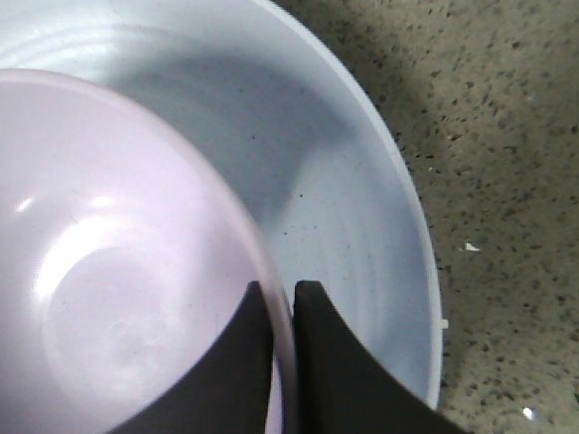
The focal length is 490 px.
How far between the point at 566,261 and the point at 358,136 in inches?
3.14

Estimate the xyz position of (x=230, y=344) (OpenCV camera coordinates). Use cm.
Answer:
(-1.0, 2.2, 8.8)

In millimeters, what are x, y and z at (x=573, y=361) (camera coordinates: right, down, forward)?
(90, 46, 160)

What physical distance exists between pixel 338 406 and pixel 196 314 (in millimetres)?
89

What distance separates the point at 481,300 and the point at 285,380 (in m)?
0.09

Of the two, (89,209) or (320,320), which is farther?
(89,209)

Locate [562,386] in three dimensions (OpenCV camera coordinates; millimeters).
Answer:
(86, 54, 160)

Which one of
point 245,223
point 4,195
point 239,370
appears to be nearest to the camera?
point 239,370

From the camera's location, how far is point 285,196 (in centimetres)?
16.6

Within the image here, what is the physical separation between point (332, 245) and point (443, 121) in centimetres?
5.9

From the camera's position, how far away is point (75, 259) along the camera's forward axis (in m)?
0.16

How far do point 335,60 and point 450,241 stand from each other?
7.2cm

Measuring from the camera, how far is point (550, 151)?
0.16 m

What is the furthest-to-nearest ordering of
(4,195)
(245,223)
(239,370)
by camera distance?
(4,195)
(245,223)
(239,370)

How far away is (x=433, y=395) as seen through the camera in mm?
140

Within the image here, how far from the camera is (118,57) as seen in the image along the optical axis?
0.18 metres

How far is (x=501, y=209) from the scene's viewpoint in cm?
16.6

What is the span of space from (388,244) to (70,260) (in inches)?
3.99

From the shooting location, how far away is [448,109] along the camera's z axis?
0.17 meters

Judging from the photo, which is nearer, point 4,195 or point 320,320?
point 320,320

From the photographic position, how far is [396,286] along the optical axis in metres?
0.15

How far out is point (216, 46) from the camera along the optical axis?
0.545ft

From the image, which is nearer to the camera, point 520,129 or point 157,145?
point 157,145
